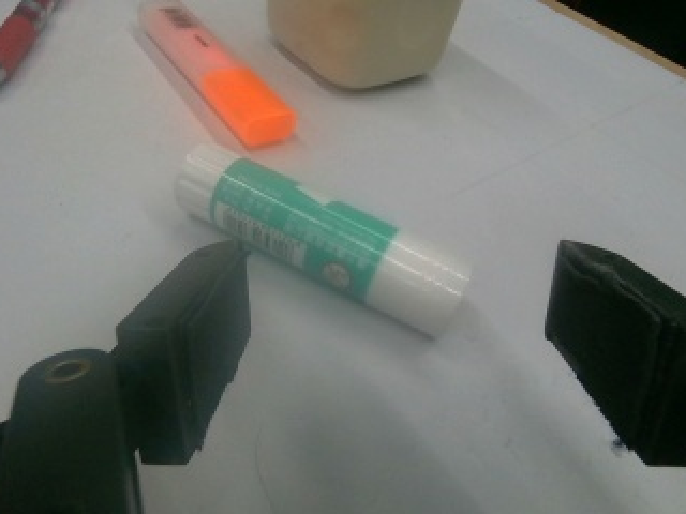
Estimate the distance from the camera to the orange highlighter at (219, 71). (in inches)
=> 8.0
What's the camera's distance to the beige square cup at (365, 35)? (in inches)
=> 8.3
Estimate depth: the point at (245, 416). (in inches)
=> 4.8
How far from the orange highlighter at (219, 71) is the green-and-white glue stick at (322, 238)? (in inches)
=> 4.3
